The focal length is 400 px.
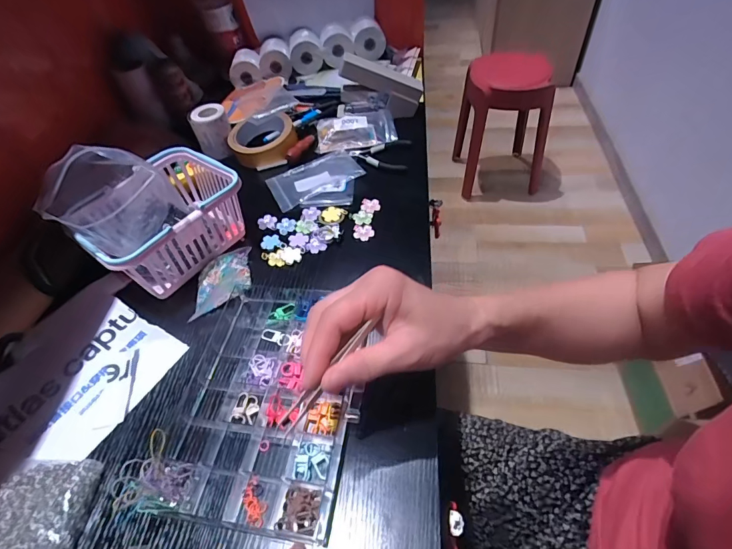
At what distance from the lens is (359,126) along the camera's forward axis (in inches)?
23.12

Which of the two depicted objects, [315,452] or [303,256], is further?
[303,256]

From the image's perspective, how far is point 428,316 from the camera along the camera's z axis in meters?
0.279

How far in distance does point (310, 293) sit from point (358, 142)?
27.5cm

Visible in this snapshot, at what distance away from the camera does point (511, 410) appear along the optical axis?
100.7 centimetres

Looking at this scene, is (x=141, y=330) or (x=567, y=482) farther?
(x=567, y=482)

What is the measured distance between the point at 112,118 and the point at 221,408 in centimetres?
46.6

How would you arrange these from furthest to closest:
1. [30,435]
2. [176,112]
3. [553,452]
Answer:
[176,112], [553,452], [30,435]

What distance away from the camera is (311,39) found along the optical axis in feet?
2.204

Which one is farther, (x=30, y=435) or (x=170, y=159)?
(x=170, y=159)

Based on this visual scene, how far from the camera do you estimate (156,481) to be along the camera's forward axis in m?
0.317

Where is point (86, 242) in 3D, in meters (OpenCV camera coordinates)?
(-0.265, -0.031, 0.380)

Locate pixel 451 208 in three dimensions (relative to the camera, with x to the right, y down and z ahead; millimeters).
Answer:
(318, -248, 1500)

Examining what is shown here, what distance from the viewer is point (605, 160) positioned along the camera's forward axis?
1.522 meters

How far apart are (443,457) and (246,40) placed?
2.564 ft

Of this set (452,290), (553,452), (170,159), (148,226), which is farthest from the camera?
(452,290)

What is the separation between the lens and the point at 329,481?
0.307 metres

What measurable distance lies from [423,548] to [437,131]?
1578mm

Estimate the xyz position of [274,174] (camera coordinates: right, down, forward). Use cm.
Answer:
(-13.0, -14.1, 56.9)

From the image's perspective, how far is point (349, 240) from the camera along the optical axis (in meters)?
0.476

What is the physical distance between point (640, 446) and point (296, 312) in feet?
1.462

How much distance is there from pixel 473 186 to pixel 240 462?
1.384m

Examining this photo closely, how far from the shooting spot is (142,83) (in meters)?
0.605
